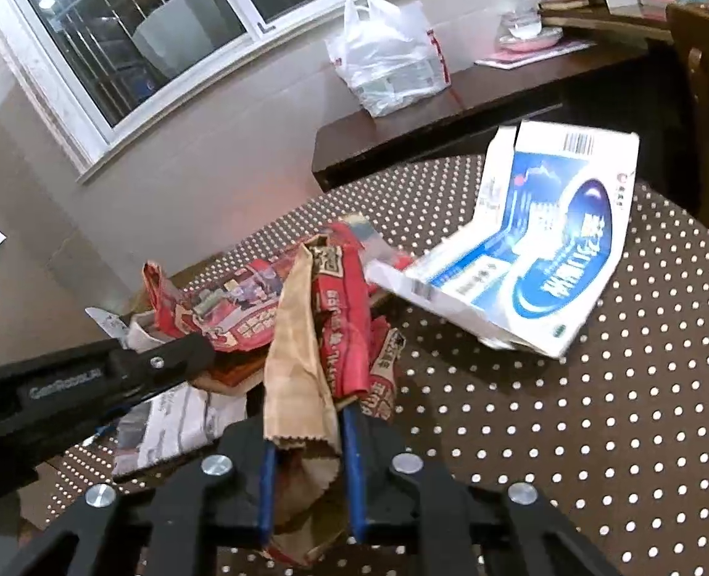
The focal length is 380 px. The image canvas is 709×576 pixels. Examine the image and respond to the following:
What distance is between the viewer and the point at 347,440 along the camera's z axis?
0.288 ft

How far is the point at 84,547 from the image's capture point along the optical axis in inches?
1.62

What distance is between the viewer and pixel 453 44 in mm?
936

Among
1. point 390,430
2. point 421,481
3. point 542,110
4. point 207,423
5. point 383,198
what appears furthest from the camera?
point 542,110

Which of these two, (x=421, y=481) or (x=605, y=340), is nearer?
(x=421, y=481)

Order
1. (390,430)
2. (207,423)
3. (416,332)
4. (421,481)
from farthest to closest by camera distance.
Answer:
(416,332)
(207,423)
(390,430)
(421,481)

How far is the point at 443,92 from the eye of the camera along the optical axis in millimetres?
825

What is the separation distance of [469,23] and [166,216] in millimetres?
1199

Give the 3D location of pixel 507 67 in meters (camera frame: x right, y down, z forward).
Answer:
(0.404, -0.552, 0.791)

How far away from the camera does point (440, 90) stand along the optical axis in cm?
84.0

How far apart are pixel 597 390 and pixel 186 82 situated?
4.443ft

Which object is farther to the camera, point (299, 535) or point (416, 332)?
point (416, 332)

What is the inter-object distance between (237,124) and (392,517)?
3.888 feet

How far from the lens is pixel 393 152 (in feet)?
2.376

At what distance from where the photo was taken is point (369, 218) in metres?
0.350

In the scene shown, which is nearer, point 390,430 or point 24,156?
point 390,430

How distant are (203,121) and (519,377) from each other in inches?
45.87

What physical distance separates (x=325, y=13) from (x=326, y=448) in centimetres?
112.7

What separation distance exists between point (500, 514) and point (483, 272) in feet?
0.552

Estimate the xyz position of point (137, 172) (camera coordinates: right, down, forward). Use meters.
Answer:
(-0.729, -0.404, 1.107)

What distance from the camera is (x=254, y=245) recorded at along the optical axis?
428mm

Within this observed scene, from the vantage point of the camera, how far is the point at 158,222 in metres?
1.232

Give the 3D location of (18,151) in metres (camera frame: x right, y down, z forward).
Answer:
(-1.272, -0.552, 0.963)
